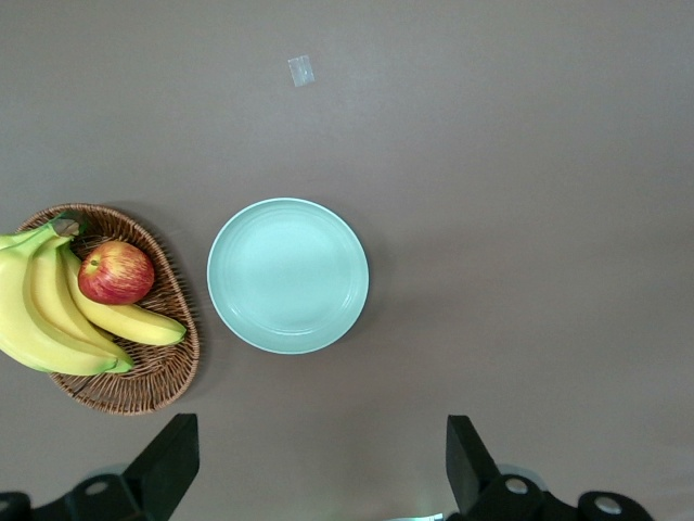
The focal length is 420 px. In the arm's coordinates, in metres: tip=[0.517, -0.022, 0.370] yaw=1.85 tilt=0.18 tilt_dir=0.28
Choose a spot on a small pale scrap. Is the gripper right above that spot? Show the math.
Small pale scrap: at (299, 65)
Spot straight below the gripper: (341, 238)
Error right in the image ≈ -0.043 m
Error up in the image ≈ 0.201 m
Image right, in the arm's axes = (cos(yaw), sin(yaw)) = (cos(1.85), sin(1.85)) = (-0.276, 0.961)
Image up, in the arm's axes = (-sin(yaw), cos(yaw)) = (-0.961, -0.276)
Move = error right · image right + error up · image up = -0.043 · (-0.276, 0.961) + 0.201 · (-0.961, -0.276) = (-0.181, -0.097) m
Goal = tip + move = (0.517, -0.022) + (-0.181, -0.097) = (0.336, -0.119) m
Distance to move = √((-0.181)² + (-0.097)²) = 0.205 m
Lined up (within 0.02 m)? 0.205 ≥ 0.02, so no
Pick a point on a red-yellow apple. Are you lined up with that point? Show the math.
Red-yellow apple: at (116, 274)
Spot straight below the gripper: (341, 238)
Error right in the image ≈ -0.248 m
Error up in the image ≈ -0.022 m
Image right, in the arm's axes = (cos(yaw), sin(yaw)) = (cos(1.85), sin(1.85)) = (-0.276, 0.961)
Image up, in the arm's axes = (-sin(yaw), cos(yaw)) = (-0.961, -0.276)
Move = error right · image right + error up · image up = -0.248 · (-0.276, 0.961) + (-0.022) · (-0.961, -0.276) = (0.090, -0.232) m
Goal = tip + move = (0.517, -0.022) + (0.090, -0.232) = (0.607, -0.254) m
Distance to move = √(0.090² + (-0.232)²) = 0.249 m
Lined up (within 0.02 m)? 0.249 ≥ 0.02, so no
